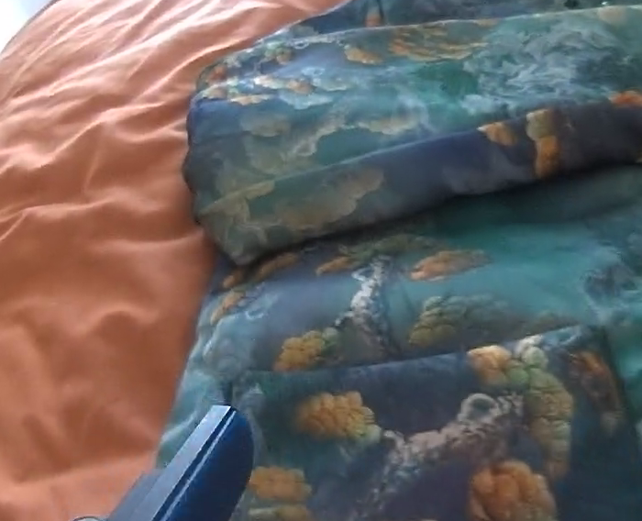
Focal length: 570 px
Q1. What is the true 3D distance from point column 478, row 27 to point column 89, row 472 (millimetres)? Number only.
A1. 320

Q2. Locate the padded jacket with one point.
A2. column 524, row 293

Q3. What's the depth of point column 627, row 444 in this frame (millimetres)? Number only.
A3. 142

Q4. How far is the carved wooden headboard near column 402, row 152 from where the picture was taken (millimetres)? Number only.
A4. can't see any carved wooden headboard

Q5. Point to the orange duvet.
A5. column 10, row 220

